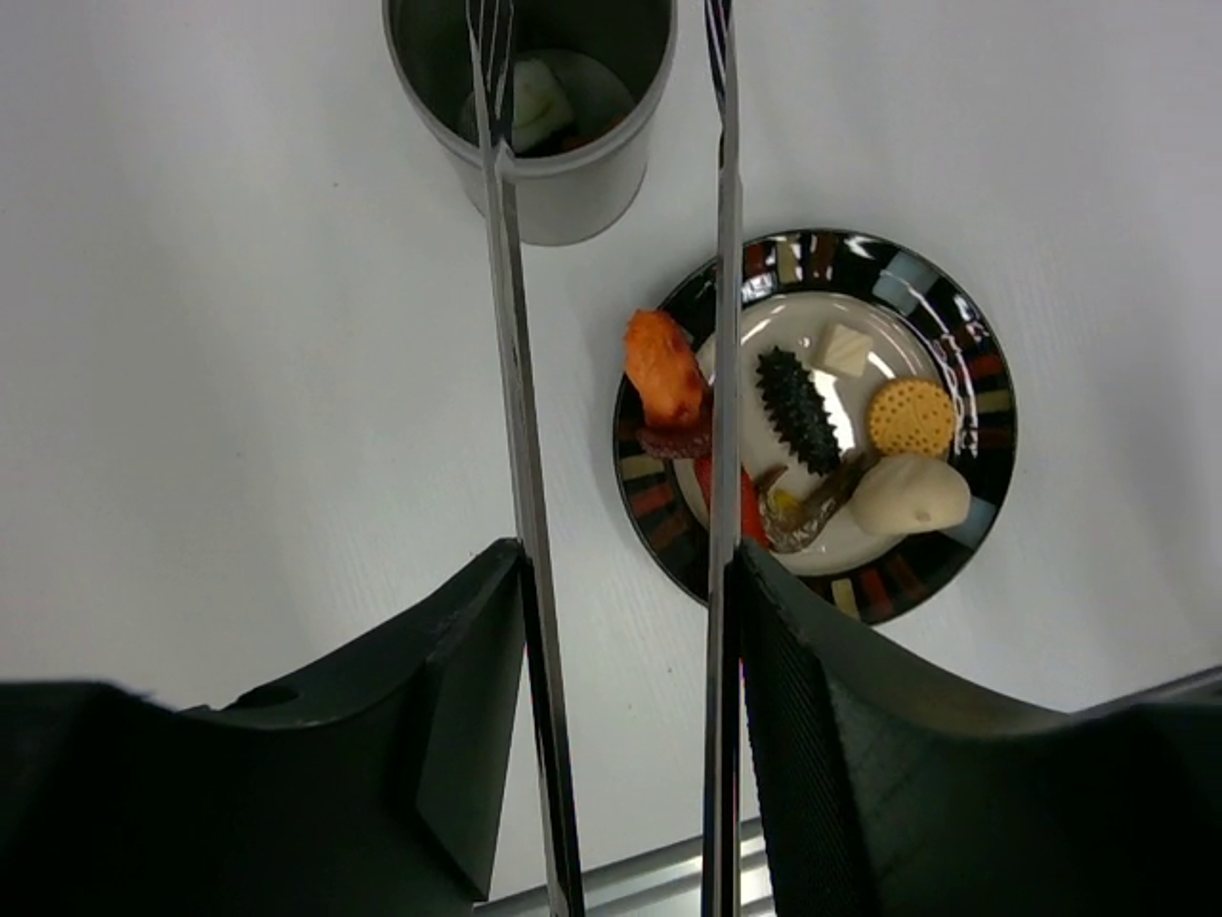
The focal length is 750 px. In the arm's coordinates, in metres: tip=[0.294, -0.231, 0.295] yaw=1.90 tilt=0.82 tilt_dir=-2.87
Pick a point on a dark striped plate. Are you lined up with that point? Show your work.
Dark striped plate: at (867, 268)
Going straight down, the gripper lands at: (601, 469)
Error right in the picture ~ 0.144 m
Error up in the picture ~ 0.110 m
Picture right, in the arm's axes = (cos(yaw), sin(yaw)) = (cos(1.90), sin(1.90)) = (-0.323, 0.946)
Picture up, in the arm's axes = (-sin(yaw), cos(yaw)) = (-0.946, -0.323)
Move = error right * picture right + error up * picture up = 0.144 * (-0.323, 0.946) + 0.110 * (-0.946, -0.323) = (-0.151, 0.101) m
New position = tip + move = (0.294, -0.231) + (-0.151, 0.101) = (0.143, -0.130) m
Length of the move = sqrt((-0.151)**2 + 0.101**2) = 0.182 m
Lined up (within 0.02 m)? 0.182 >= 0.02, so no
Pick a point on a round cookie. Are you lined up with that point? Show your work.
Round cookie: at (909, 419)
Going straight down, the gripper lands at: (601, 469)
Error right in the picture ~ 0.170 m
Error up in the picture ~ 0.028 m
Picture right, in the arm's axes = (cos(yaw), sin(yaw)) = (cos(1.90), sin(1.90)) = (-0.323, 0.946)
Picture up, in the arm's axes = (-sin(yaw), cos(yaw)) = (-0.946, -0.323)
Move = error right * picture right + error up * picture up = 0.170 * (-0.323, 0.946) + 0.028 * (-0.946, -0.323) = (-0.081, 0.152) m
New position = tip + move = (0.294, -0.231) + (-0.081, 0.152) = (0.213, -0.079) m
Length of the move = sqrt((-0.081)**2 + 0.152**2) = 0.172 m
Lined up (within 0.02 m)? 0.172 >= 0.02, so no
